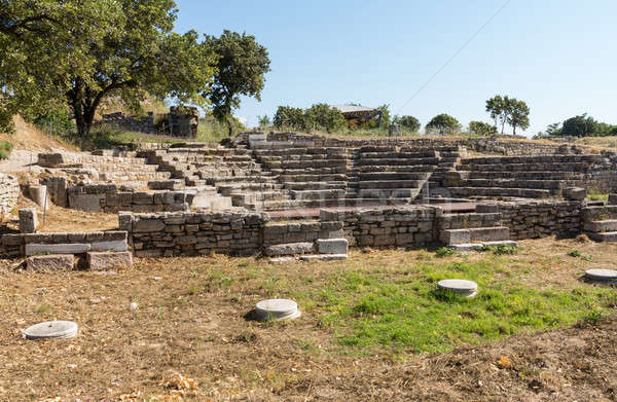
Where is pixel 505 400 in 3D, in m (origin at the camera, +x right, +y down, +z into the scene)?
(1.49, 1.51, 3.03)

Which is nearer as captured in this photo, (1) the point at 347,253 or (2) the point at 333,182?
(1) the point at 347,253

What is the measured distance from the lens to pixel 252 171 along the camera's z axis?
14422 millimetres

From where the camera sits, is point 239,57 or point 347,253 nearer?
point 347,253

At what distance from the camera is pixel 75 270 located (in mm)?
6750

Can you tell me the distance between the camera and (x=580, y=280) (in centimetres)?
664

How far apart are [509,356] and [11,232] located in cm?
799

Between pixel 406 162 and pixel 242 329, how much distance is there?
40.0 feet

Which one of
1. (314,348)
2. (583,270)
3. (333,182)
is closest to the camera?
(314,348)

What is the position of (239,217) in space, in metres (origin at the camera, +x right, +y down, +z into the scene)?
(-1.35, 0.32, 7.82)

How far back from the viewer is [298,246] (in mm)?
8016

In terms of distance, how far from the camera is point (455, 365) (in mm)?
3561

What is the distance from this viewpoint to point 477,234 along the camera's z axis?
9.09 meters

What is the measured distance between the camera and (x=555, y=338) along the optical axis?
3.96m

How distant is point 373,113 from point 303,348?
31.0m

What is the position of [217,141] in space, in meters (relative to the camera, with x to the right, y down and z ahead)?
(-4.86, -3.18, 21.42)

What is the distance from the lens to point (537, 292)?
5949mm

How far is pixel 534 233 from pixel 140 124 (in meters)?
23.0

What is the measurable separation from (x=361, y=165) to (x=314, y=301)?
10.7m

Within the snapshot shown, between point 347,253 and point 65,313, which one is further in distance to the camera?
point 347,253

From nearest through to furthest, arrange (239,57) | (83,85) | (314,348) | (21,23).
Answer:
(314,348)
(21,23)
(83,85)
(239,57)

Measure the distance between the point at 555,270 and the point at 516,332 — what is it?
3397mm

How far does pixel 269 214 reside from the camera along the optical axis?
895cm
